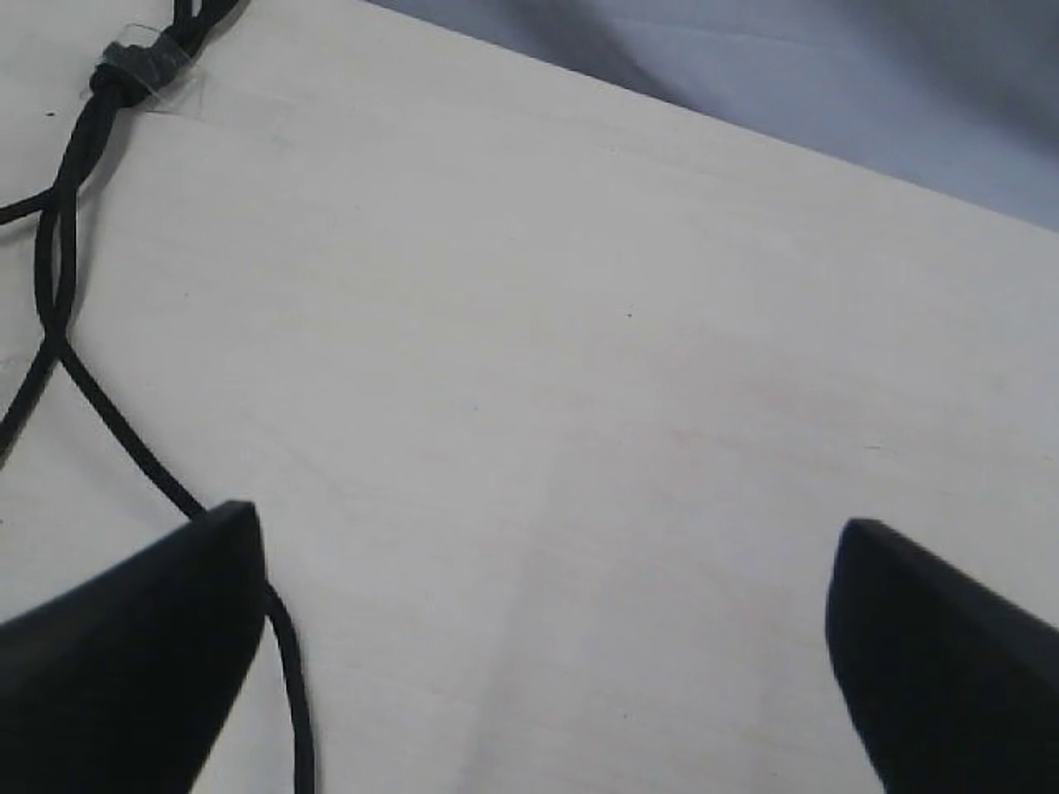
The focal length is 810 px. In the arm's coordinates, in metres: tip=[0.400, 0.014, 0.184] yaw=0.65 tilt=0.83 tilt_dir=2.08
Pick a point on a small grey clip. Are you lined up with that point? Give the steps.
Small grey clip: pixel (143, 62)
Spot straight below the gripper: (436, 703)
Offset right in the picture ~ -0.158 m
Offset up in the picture ~ 0.287 m
Picture right, in the arm's axes = (cos(yaw), sin(yaw)) = (cos(0.65), sin(0.65)) = (0.796, 0.605)
Picture up, in the arm's axes = (-sin(yaw), cos(yaw)) = (-0.605, 0.796)
Move = offset right * picture right + offset up * picture up = -0.158 * (0.796, 0.605) + 0.287 * (-0.605, 0.796) = (-0.299, 0.133) m
New position = tip + move = (0.400, 0.014) + (-0.299, 0.133) = (0.101, 0.147) m
Length of the move = sqrt((-0.299)**2 + 0.133**2) = 0.327 m
Lined up (within 0.02 m)? 0.327 >= 0.02, so no
